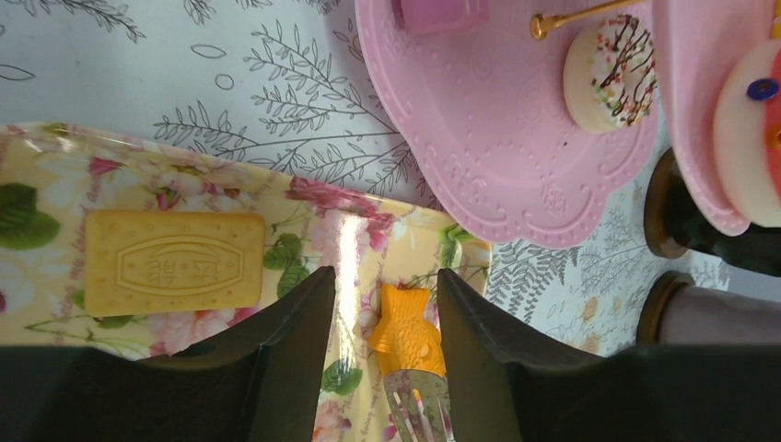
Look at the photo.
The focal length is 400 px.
forward gap from the jaw tips along the gripper's axis to the floral tray at 76,170 (centimetres): 1.1
the floral tray at 76,170 lateral displacement from the gripper axis (centimetres): left: 9.8
